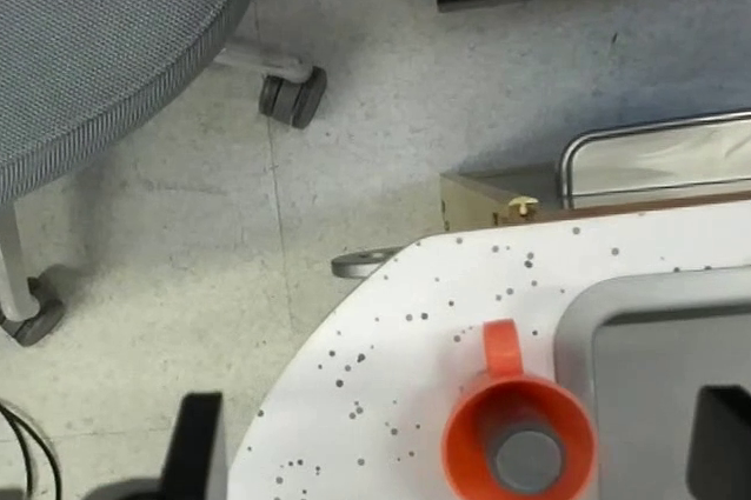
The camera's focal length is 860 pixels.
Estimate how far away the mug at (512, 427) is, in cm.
31.6
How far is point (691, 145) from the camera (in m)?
0.454
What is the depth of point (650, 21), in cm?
83.8
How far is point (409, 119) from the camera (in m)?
0.878
